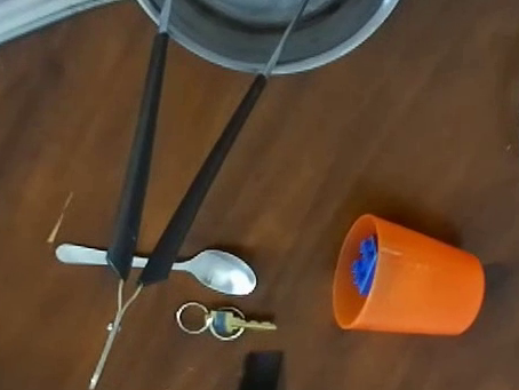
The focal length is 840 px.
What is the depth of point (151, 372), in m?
0.612
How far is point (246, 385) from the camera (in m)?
0.142
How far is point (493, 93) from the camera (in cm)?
54.4
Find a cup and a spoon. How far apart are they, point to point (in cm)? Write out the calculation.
Cup: pixel (426, 279), depth ~ 52.9 cm
Spoon: pixel (220, 271), depth ~ 56.8 cm
Difference across the image ~ 13.7 cm
Depth difference = 56.8 - 52.9 = 3.9 cm
Total distance = sqrt(difference across the image**2 + depth difference**2) = sqrt(13.7**2 + 3.9**2) = 14.2 cm
